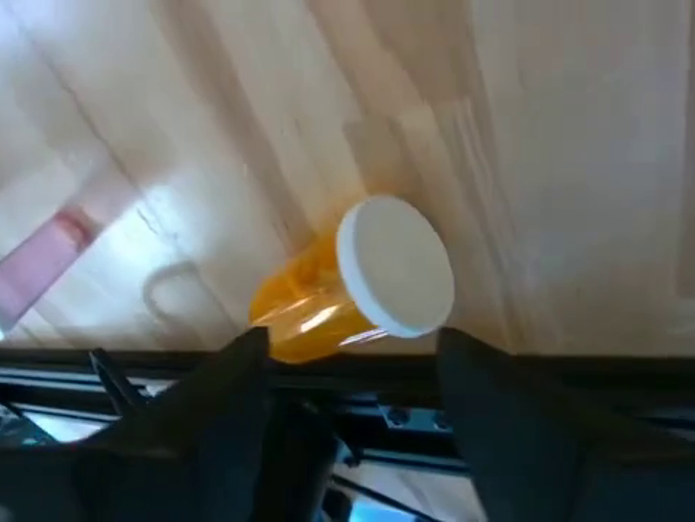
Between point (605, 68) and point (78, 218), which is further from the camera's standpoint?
point (78, 218)

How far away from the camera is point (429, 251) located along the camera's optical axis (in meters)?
0.164

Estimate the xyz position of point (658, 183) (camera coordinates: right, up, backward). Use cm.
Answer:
(8.8, 2.2, -14.0)

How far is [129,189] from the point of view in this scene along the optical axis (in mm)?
197

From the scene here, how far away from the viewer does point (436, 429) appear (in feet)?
0.691

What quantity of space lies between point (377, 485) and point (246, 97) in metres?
0.260

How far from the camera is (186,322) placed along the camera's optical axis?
254 mm

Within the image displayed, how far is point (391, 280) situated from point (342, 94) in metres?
0.059

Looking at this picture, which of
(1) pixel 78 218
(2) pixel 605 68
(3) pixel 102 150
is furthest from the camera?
(1) pixel 78 218

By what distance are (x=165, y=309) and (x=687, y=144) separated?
0.233 metres

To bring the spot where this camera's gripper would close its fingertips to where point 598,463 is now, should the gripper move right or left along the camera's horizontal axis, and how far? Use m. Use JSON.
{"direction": "right", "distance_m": 0.027}

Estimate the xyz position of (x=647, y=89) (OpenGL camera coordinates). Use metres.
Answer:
(0.076, 0.044, -0.125)

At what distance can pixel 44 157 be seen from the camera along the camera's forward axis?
19.7 cm

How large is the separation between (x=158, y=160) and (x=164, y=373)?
0.142 m

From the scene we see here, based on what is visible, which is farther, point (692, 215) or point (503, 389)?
point (692, 215)

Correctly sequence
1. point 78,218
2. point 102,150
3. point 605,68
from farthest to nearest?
1. point 78,218
2. point 102,150
3. point 605,68

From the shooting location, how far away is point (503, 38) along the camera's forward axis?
0.125 metres

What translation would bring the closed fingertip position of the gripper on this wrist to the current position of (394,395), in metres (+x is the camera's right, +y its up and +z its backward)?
(0.019, -0.040, -0.103)

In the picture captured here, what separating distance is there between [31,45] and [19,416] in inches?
13.66

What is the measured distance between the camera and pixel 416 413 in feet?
0.678

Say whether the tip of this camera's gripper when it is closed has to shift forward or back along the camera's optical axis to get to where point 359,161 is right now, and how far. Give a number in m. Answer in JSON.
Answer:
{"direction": "forward", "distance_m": 0.050}

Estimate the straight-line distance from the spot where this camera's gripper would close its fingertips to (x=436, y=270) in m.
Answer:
0.061

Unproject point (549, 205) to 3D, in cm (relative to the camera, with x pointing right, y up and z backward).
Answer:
(6.3, 1.8, -15.3)

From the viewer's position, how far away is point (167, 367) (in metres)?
0.273

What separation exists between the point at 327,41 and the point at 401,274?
73mm

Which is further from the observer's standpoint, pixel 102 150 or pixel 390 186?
pixel 102 150

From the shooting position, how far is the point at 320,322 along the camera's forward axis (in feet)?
0.566
